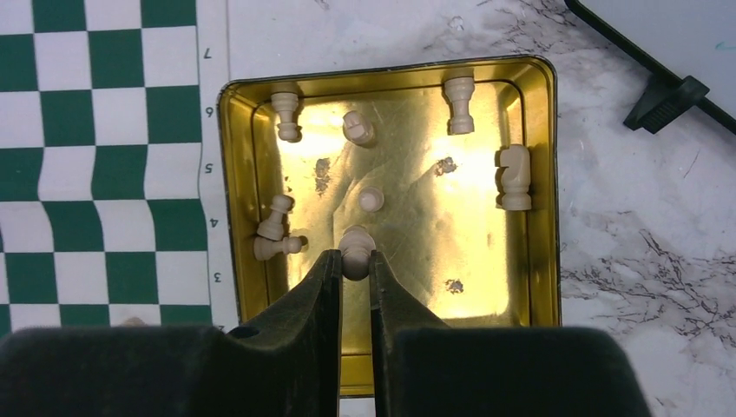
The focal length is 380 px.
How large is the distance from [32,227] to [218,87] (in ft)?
0.539

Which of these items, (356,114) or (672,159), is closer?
(356,114)

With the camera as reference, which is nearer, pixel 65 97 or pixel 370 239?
pixel 370 239

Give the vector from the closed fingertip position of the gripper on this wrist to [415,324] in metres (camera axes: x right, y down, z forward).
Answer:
(0.015, 0.005, -0.072)

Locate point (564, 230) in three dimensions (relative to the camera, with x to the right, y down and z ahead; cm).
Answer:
(12.3, 1.3, 23.8)

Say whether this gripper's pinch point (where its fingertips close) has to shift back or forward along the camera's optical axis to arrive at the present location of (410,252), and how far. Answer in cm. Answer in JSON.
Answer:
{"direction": "forward", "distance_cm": 9.3}

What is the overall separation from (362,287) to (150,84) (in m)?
0.191

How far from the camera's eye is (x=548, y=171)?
0.633 ft

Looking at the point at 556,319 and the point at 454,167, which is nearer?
the point at 556,319

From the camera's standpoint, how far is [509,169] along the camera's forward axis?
0.220m

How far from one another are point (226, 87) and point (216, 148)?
6.7 centimetres

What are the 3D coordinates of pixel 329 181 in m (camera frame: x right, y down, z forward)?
(-0.026, -0.019, 0.241)

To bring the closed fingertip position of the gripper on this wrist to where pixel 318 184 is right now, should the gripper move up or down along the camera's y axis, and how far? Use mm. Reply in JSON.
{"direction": "up", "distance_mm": 35}

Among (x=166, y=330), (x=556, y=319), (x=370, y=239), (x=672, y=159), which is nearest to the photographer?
(x=166, y=330)

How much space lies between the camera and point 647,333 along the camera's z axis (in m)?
0.240

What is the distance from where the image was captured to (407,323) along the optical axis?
0.078m

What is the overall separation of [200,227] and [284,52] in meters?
0.127

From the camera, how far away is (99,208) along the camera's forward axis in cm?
25.3

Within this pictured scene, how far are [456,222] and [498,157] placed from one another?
0.157ft

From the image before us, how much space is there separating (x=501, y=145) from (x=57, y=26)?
0.297m

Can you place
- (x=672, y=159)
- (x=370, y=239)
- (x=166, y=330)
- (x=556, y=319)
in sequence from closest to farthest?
(x=166, y=330), (x=370, y=239), (x=556, y=319), (x=672, y=159)

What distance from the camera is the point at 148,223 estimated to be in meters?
0.252

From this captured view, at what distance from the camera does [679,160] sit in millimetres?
230

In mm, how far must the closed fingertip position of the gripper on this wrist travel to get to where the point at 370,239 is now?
13

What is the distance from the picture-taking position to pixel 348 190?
0.789ft

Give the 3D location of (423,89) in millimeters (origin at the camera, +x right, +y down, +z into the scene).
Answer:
(33, -74, 232)

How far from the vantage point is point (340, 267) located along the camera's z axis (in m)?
0.123
